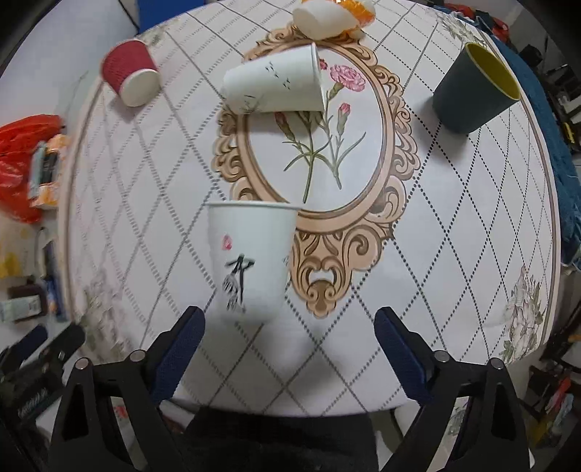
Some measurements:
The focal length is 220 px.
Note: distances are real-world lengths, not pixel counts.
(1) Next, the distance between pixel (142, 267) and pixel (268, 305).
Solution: 15.9 centimetres.
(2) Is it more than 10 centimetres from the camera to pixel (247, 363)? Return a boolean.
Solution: True
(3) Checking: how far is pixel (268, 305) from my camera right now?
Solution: 19.4 centimetres.
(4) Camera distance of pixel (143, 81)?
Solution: 19.9 centimetres.
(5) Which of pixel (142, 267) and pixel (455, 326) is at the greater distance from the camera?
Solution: Pixel (142, 267).
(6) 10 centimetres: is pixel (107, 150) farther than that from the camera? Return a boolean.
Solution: True
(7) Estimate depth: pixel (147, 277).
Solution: 22.2 centimetres.
